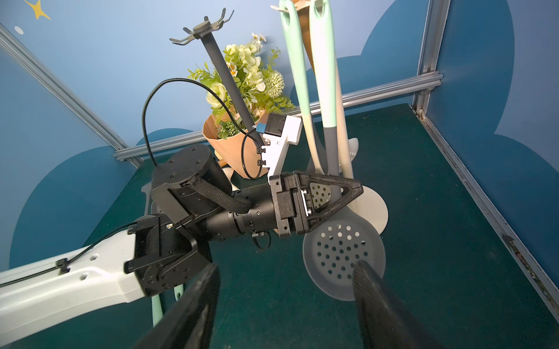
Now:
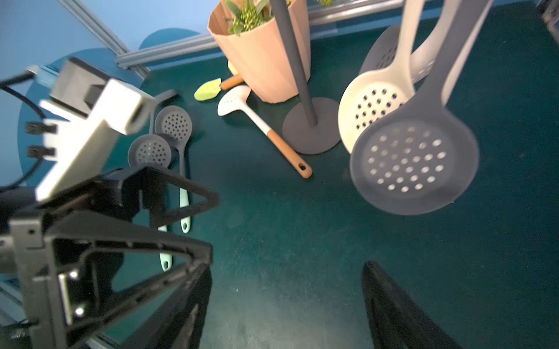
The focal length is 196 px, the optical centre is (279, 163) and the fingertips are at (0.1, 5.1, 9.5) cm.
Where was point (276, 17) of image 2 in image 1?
[248, 128]
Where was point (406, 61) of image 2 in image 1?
[319, 165]
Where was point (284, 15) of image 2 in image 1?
[252, 127]
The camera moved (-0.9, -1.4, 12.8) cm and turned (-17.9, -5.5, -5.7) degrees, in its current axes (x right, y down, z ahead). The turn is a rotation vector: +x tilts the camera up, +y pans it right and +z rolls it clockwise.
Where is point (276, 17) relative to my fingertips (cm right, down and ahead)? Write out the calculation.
In image 1: (248, 128)
Lens distortion: small, but non-square pixels can throw off triangulation
Depth by eye ≈ 24.3 cm
Right of the camera ≈ -0.4 cm
Down from the camera ≈ -16.9 cm
Offset = (right, down, depth) − fingertips = (-0.4, -16.9, 24.3) − (0.1, 5.1, 9.5) = (-0.5, -22.0, 14.8) cm
Between the fingers? no
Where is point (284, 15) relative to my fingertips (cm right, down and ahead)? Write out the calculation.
In image 1: (252, 127)
Lens distortion: small, but non-square pixels can throw off triangulation
Depth by eye ≈ 24.0 cm
Right of the camera ≈ 0.5 cm
Down from the camera ≈ -16.9 cm
Offset = (right, down, depth) − fingertips = (0.5, -16.9, 24.0) − (0.1, 5.1, 9.5) = (0.4, -22.0, 14.5) cm
Between the fingers? no
